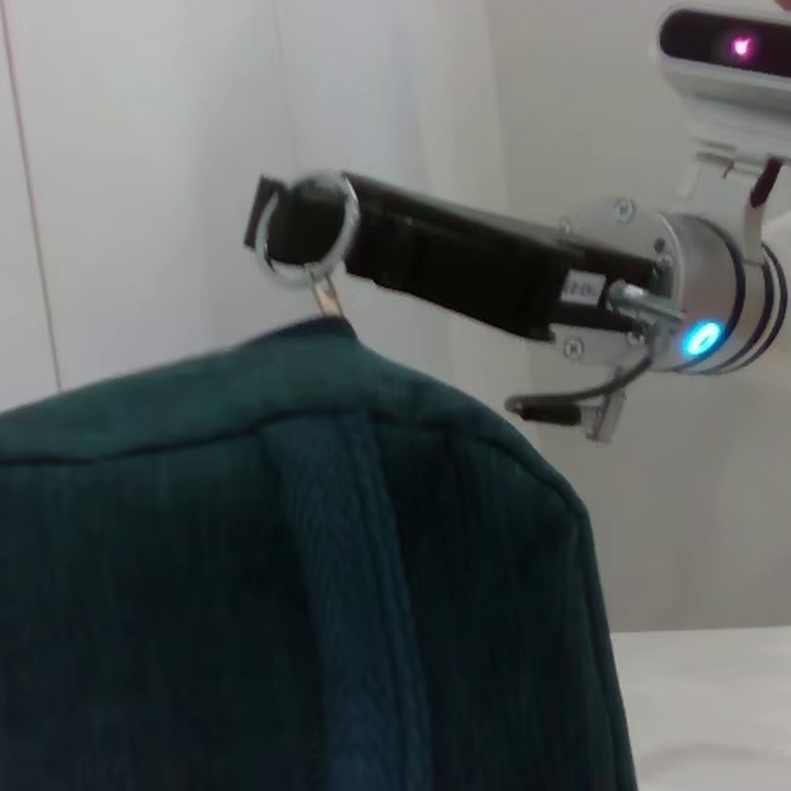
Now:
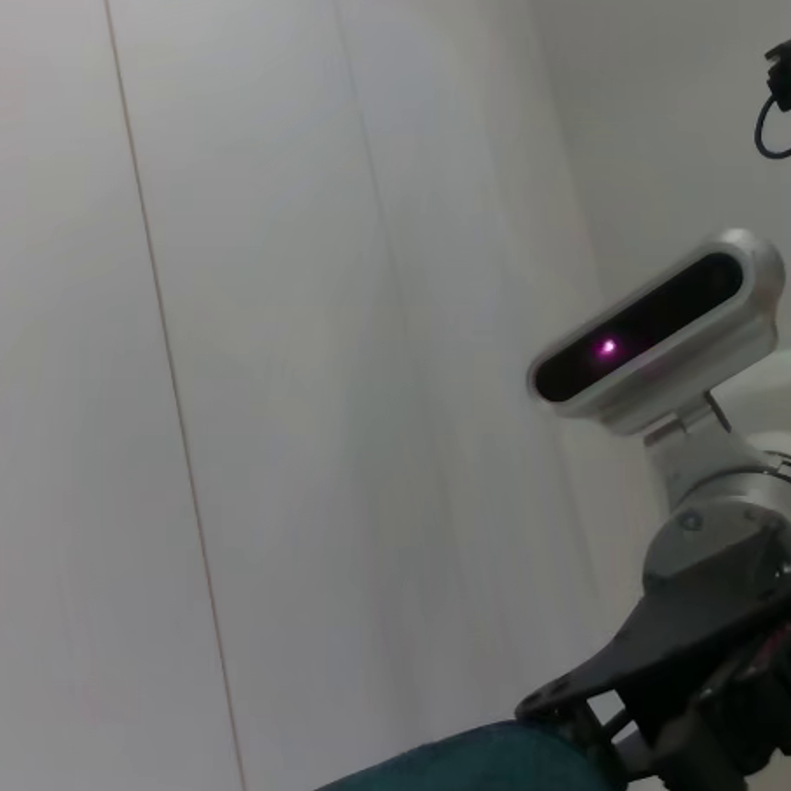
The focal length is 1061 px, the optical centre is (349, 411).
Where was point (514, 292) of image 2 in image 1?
[397, 30]
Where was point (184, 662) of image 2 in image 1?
[12, 365]
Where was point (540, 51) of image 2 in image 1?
out of view
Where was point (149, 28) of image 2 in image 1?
out of view
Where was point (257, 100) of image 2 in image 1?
out of view
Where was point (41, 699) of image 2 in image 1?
out of view
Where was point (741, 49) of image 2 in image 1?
out of view
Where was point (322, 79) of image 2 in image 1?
out of view
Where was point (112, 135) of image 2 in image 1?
out of view
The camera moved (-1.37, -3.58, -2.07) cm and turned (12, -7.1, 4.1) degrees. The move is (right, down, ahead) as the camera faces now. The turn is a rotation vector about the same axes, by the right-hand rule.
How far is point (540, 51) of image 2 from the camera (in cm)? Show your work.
In image 1: out of view, so can't triangulate
Depth by eye ≈ 169.4 cm
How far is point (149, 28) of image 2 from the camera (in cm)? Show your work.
In image 1: out of view, so can't triangulate
Depth by eye ≈ 78.9 cm
